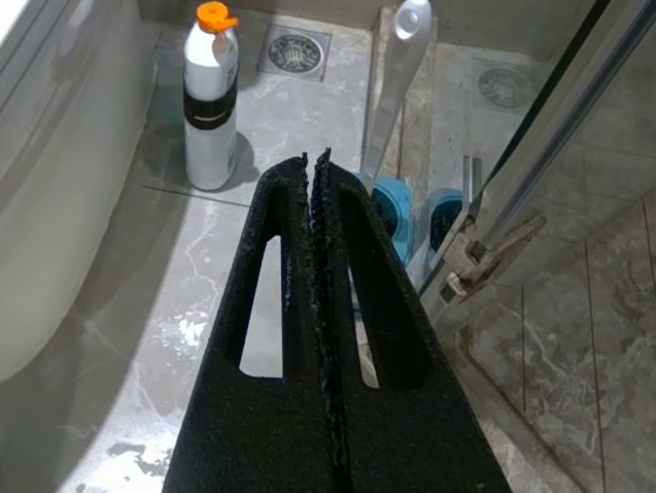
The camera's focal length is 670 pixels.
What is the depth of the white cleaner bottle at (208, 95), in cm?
64.5
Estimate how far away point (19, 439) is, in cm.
61.7
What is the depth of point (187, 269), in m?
0.717
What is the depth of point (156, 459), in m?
0.608
